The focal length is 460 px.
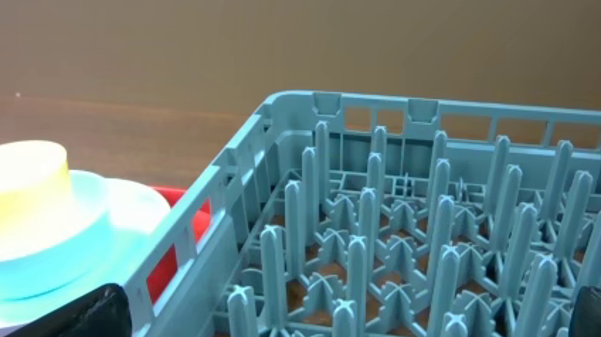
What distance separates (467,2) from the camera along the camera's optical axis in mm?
522

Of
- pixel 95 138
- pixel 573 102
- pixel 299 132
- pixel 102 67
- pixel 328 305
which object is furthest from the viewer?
pixel 102 67

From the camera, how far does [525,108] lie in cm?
40.6

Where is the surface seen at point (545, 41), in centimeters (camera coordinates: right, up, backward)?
(29.7, 15.4, -52.0)

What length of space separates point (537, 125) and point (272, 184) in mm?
288

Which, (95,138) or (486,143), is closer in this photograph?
(486,143)

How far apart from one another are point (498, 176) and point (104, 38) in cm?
56.5

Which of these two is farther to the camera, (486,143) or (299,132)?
(299,132)

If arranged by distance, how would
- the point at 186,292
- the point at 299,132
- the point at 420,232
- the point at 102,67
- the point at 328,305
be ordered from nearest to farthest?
the point at 186,292
the point at 328,305
the point at 420,232
the point at 299,132
the point at 102,67

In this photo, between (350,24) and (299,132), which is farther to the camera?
(350,24)

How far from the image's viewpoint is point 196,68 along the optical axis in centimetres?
66.1

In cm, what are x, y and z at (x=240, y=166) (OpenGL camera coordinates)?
(-4.6, 0.2, -36.8)

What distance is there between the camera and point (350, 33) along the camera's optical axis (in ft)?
1.895

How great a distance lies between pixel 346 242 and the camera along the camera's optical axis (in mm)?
392

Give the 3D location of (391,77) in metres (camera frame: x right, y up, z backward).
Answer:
(0.121, 0.121, -0.592)

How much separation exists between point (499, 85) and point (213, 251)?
0.425 m

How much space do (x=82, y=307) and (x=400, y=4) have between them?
536 millimetres

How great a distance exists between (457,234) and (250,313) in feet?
0.755

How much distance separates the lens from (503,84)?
21.97 inches

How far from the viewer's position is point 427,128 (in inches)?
17.22

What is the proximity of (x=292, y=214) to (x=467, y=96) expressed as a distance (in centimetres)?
34.5

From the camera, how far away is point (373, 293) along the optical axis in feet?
1.121

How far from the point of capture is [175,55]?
0.659m
